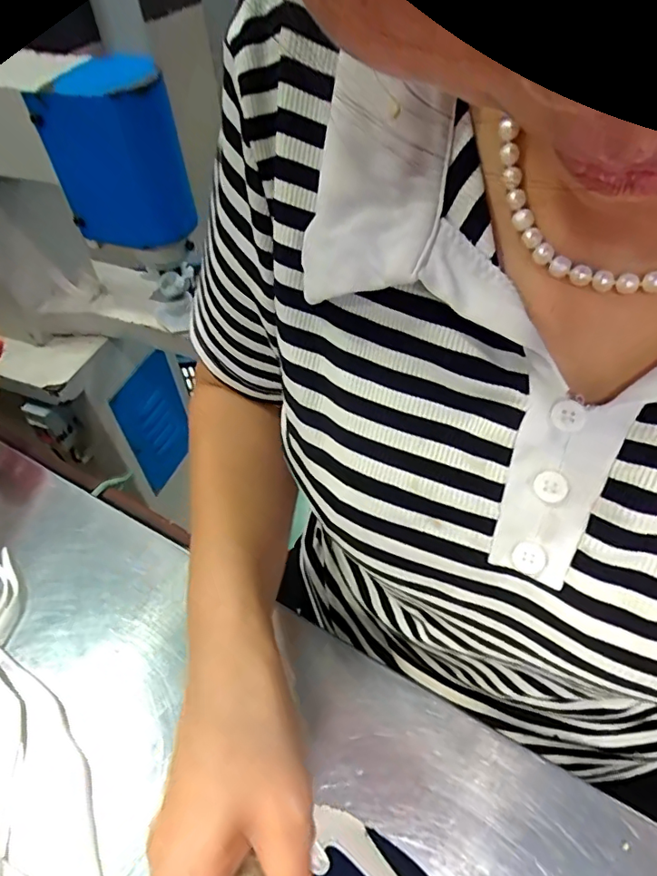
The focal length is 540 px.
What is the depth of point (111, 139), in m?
0.480
